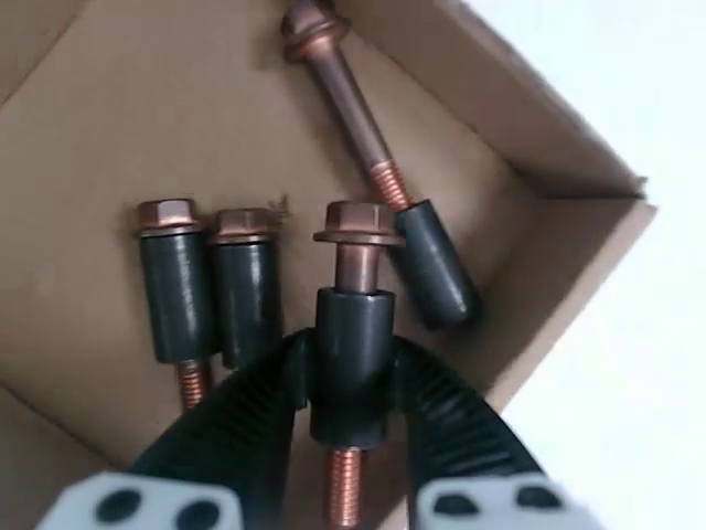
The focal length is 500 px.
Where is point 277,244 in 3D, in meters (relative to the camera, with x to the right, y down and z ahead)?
(-0.029, -0.007, 0.172)

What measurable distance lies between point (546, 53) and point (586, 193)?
5.4 cm

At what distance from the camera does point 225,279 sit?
0.162 meters

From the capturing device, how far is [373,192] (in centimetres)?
17.2

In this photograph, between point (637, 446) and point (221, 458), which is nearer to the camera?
point (221, 458)

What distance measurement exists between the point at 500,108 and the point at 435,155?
0.102 feet

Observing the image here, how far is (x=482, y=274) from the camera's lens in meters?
0.184

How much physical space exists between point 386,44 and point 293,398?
0.390 ft

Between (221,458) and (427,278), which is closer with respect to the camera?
(221,458)

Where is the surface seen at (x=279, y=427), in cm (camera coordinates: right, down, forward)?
(-1.7, 3.3, 10.1)

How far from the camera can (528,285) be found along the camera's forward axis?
0.158m

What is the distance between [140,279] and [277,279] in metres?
0.049

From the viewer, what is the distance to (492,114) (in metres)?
0.160

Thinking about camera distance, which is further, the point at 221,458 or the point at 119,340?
the point at 119,340

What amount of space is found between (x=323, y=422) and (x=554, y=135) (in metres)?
0.104

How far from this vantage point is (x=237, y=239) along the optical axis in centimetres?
16.0

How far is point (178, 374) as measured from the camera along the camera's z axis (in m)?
0.169

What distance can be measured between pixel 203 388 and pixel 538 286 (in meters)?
0.115

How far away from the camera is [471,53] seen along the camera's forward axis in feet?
0.457

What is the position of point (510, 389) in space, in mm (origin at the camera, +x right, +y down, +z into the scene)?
(41, 34, 136)

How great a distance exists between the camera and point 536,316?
143 millimetres
